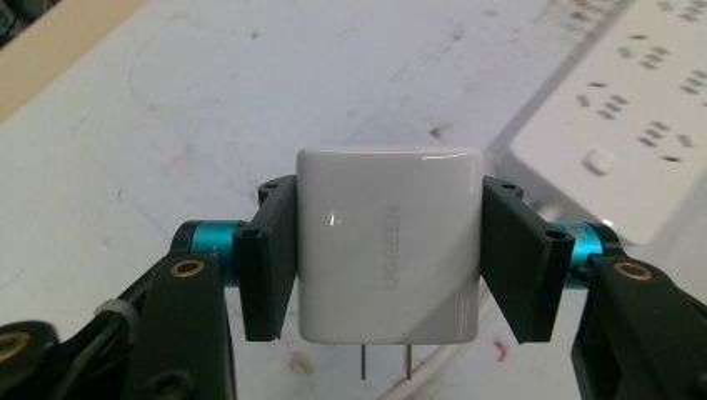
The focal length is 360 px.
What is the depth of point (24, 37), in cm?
29.2
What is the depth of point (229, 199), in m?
0.24
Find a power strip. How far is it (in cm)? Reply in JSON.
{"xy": [604, 160], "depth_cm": 19.5}
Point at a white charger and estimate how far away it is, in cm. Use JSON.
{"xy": [389, 200], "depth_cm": 9.2}
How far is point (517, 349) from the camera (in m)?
0.20
